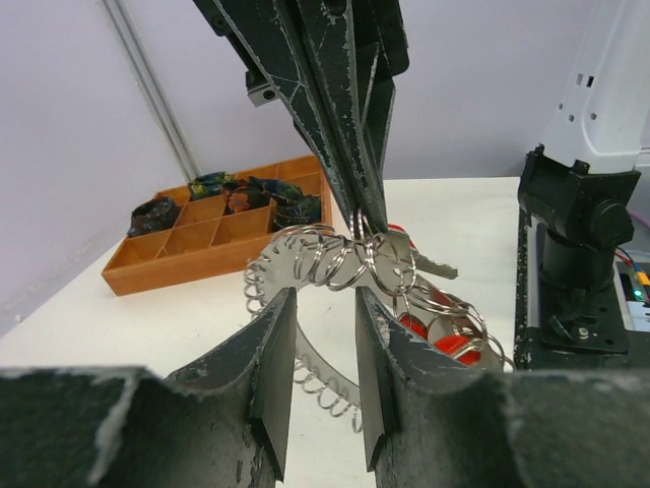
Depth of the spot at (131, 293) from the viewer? Roughly 60.9 cm.
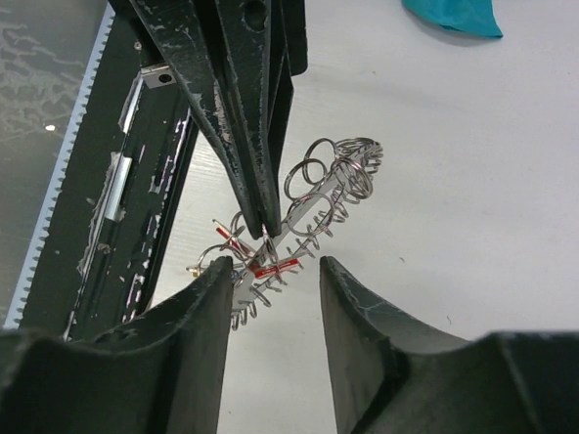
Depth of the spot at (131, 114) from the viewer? Roughly 41.4 cm.
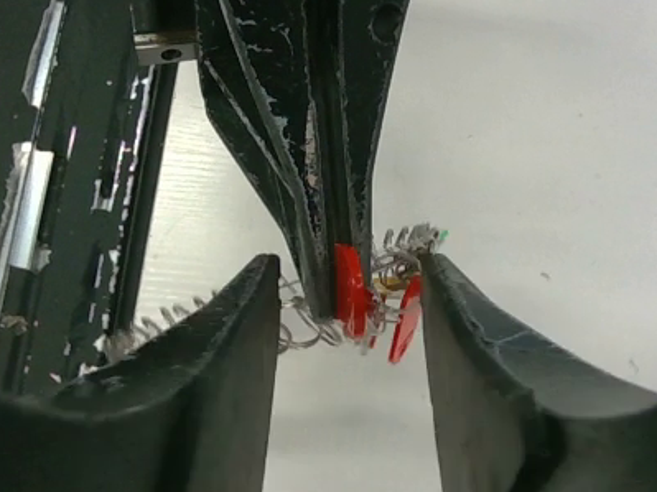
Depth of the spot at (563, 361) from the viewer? Roughly 8.7 cm.
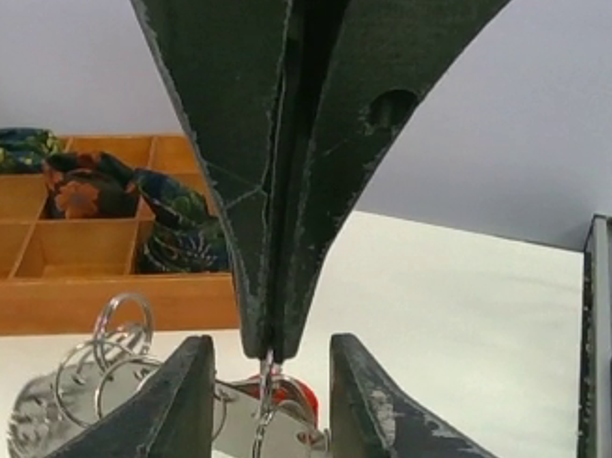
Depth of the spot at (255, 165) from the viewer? Roughly 12.2 cm.
